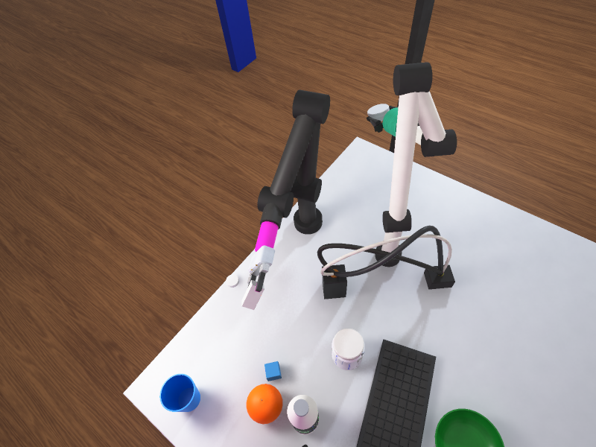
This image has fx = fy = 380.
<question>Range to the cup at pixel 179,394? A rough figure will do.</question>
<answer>93 cm</answer>
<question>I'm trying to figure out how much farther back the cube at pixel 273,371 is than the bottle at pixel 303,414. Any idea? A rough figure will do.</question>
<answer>17 cm</answer>
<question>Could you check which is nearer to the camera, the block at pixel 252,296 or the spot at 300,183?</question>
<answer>the block at pixel 252,296</answer>
